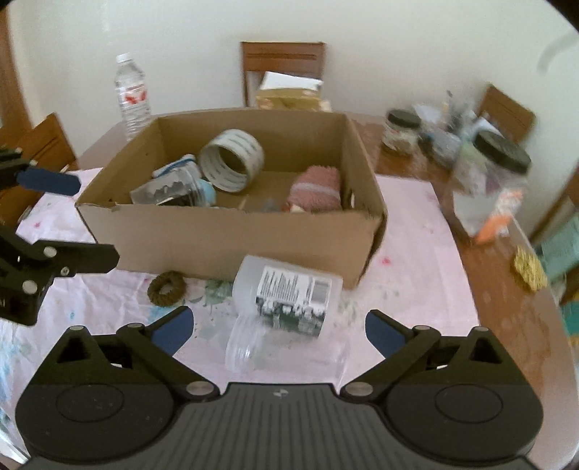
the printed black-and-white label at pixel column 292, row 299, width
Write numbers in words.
Two inches.
